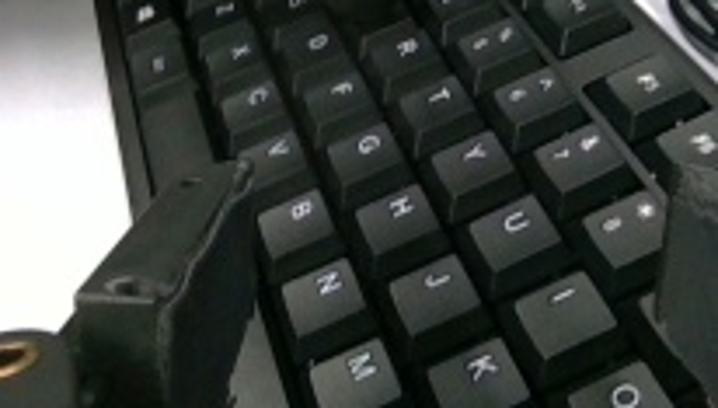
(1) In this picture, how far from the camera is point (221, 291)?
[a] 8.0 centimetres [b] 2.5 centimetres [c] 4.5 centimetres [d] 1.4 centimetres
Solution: a
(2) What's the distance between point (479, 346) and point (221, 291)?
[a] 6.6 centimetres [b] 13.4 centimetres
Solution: a
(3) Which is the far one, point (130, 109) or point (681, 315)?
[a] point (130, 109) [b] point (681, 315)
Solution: a
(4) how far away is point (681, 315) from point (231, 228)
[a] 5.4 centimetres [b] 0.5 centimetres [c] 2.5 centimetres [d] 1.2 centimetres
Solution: a
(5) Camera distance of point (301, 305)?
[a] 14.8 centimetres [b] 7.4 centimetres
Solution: a
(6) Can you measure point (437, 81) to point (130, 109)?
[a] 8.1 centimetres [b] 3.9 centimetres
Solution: a
